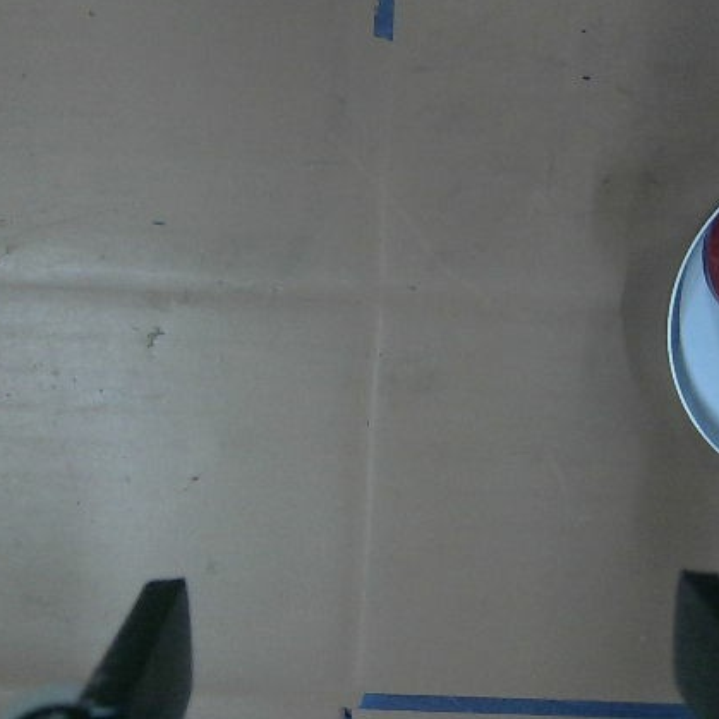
What's the z-distance of the plate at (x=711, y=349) from the camera? A rough figure will do.

From the look of it, the plate is 43 cm from the camera.

left or right of the jaws: the plate

The side of the gripper that the plate is on is the right.

